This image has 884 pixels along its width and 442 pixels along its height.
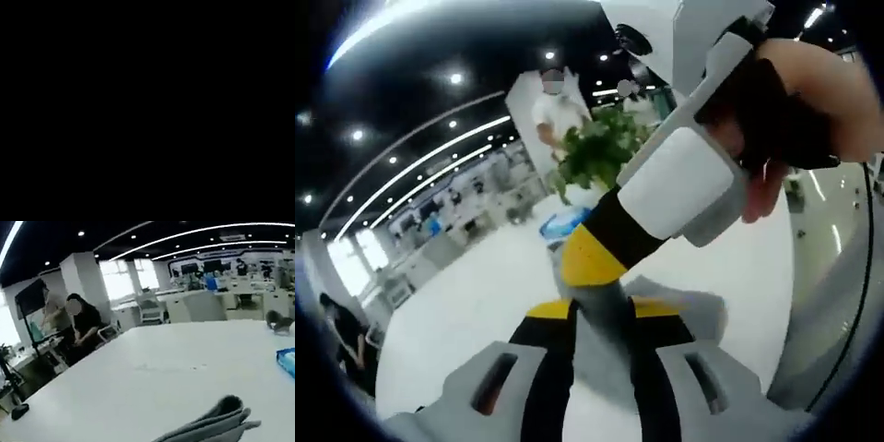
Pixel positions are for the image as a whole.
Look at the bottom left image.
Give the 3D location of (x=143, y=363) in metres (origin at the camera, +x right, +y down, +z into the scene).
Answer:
(-0.017, 0.128, 0.704)

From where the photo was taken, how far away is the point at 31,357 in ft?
5.941

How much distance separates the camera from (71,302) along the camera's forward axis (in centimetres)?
216.8

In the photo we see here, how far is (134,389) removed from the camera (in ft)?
1.704

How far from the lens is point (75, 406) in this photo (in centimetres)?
50.6

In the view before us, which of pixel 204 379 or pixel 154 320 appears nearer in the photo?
pixel 204 379

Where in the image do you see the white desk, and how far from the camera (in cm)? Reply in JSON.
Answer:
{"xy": [146, 384], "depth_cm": 53.2}

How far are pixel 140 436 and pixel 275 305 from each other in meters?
2.586

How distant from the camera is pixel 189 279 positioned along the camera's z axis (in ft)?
17.782

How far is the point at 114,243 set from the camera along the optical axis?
454.2cm

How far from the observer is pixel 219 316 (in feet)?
5.344

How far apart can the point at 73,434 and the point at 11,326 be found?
408.8 centimetres

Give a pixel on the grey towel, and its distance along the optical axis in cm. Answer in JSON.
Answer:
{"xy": [204, 437], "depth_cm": 10.8}

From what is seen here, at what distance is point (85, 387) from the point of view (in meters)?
0.624

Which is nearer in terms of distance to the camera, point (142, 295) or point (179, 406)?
point (179, 406)

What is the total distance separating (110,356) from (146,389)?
0.440 meters

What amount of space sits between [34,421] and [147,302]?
9.123 feet

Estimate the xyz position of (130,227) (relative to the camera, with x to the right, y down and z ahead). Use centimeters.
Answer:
(-40.1, -262.5, 376.2)

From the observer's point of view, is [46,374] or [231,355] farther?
[46,374]
